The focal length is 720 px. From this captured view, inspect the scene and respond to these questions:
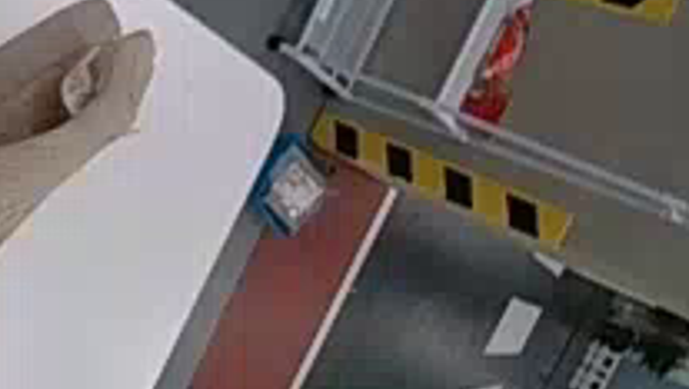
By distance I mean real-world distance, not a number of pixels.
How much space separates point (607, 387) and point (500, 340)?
7.452m

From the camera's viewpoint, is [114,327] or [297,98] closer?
[114,327]

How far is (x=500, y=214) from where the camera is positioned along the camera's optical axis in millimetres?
2075

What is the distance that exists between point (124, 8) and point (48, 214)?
12.4cm

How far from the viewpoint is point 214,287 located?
2314 millimetres

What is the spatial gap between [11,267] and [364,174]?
2.510 m

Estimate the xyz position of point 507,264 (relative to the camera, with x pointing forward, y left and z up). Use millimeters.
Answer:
(5732, -1187, -528)

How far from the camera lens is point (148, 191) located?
45.8 centimetres

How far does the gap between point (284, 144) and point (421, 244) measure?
1831mm

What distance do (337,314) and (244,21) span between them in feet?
5.690

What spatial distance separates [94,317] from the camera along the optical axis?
46.4 cm

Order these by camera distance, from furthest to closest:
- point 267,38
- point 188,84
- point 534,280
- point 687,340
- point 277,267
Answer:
point 687,340 → point 534,280 → point 277,267 → point 267,38 → point 188,84

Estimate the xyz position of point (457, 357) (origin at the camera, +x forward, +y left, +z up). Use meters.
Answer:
(5.686, -0.825, -1.237)

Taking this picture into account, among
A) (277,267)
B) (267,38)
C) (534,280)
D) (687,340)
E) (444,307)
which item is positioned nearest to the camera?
(267,38)

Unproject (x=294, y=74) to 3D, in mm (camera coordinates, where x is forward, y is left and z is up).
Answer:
(2108, 151, 347)

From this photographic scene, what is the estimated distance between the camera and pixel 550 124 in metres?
2.057

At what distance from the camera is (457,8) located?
7.218 ft

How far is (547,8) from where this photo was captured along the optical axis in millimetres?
2126

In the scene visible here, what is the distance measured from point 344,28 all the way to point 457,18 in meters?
0.342

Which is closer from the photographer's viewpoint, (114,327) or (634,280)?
(114,327)

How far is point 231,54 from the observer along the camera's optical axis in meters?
0.477

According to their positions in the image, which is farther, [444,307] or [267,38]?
[444,307]

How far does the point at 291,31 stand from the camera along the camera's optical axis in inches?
80.40
